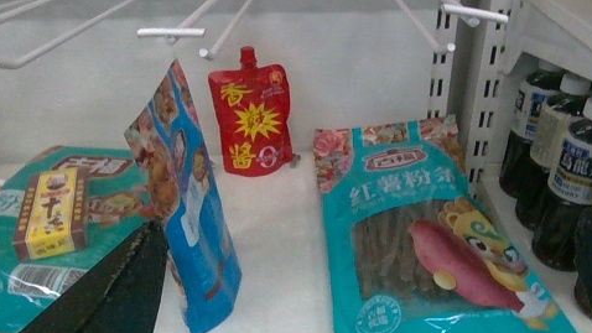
**Question:** I need the width of the red spouted pouch located at column 252, row 110.
**Answer:** 9.5 centimetres

**Question:** Is it the teal snack bag or the red spouted pouch located at column 252, row 110 that's closer to the camera?
**Answer:** The teal snack bag

**Question:** Report the depth value at the blue pouch located at column 191, row 192.
**Answer:** 42.7 centimetres

